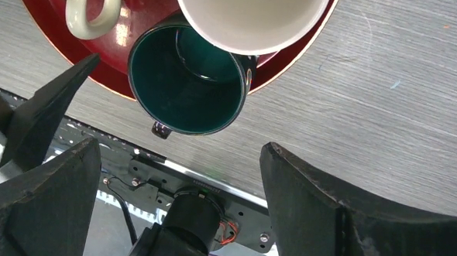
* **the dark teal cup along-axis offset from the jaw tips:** 5.4 inches.
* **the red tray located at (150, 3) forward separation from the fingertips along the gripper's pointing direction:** 7.4 inches.
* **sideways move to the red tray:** Left 1.2 inches.
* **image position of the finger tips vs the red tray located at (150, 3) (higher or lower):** Lower.
